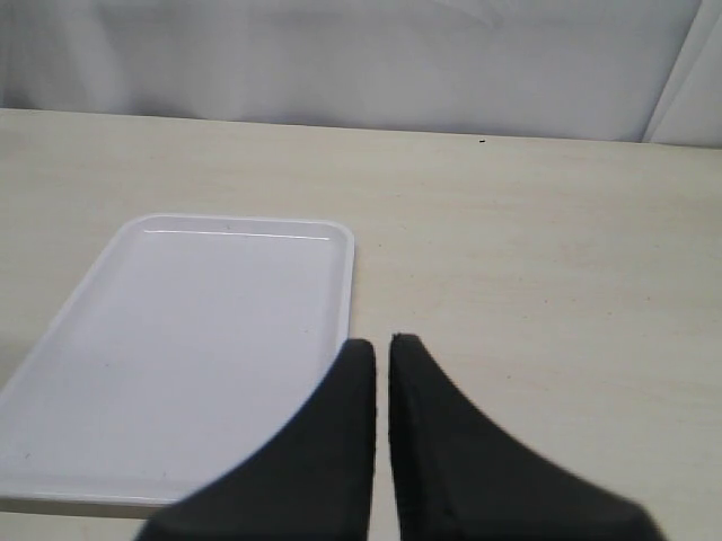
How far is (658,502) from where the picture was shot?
0.32 m

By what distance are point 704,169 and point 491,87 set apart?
273 mm

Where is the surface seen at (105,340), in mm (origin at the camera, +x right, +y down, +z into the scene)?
(-181, 65, 399)

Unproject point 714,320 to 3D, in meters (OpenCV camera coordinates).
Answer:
(0.284, 0.056, 0.449)

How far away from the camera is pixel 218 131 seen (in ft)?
2.34

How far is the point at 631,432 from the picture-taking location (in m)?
0.36

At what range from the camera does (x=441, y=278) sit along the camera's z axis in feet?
1.56

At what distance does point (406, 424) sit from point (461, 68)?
25.88 inches

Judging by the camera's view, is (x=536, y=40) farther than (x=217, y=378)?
Yes

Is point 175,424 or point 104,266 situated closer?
point 175,424

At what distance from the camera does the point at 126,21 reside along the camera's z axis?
2.262 feet

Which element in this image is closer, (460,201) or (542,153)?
(460,201)

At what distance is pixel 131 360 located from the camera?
0.39 metres

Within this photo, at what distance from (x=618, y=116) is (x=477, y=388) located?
48.2 cm

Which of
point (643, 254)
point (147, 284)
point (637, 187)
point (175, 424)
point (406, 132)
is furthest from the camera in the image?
point (406, 132)

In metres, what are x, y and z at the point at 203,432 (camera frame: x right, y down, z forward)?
(-0.095, 0.111, 0.341)

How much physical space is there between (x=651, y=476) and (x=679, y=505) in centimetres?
2.0

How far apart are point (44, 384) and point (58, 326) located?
4.7cm

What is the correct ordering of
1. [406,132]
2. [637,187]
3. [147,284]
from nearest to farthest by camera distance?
[147,284]
[637,187]
[406,132]

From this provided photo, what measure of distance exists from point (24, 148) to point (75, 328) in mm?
351

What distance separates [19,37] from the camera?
0.71 metres

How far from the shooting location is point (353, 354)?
10.5 centimetres

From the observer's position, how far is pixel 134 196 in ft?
1.86
